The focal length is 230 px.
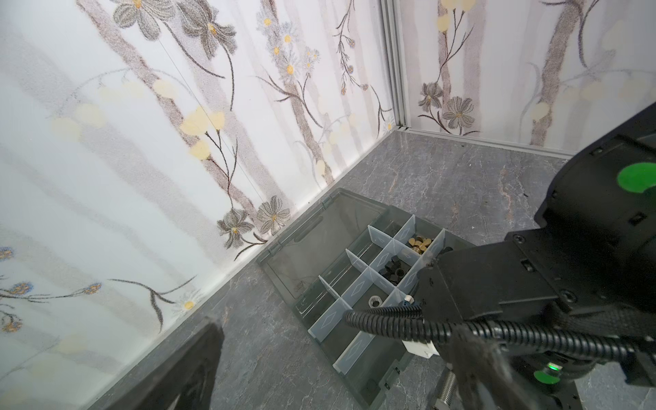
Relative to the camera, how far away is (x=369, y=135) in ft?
2.778

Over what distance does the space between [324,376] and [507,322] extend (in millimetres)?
342

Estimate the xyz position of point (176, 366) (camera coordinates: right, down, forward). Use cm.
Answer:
(-4.7, 4.5, 6.7)

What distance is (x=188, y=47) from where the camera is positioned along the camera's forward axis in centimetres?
43.8

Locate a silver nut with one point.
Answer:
[374, 301]

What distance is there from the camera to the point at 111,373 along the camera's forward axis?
497 mm

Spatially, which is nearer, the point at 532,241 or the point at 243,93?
the point at 532,241

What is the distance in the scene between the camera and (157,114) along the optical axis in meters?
0.435

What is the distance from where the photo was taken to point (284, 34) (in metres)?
0.550

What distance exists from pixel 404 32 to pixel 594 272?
798mm

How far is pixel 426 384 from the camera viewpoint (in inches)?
12.94

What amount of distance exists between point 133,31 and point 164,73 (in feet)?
0.209

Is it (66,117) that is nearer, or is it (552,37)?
(66,117)

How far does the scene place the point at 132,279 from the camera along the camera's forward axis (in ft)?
1.574

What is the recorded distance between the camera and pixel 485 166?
592 millimetres

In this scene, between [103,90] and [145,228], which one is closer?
[103,90]

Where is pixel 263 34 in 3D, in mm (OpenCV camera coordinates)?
(-164, -357, 519)

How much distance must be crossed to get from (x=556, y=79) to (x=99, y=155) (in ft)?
3.165
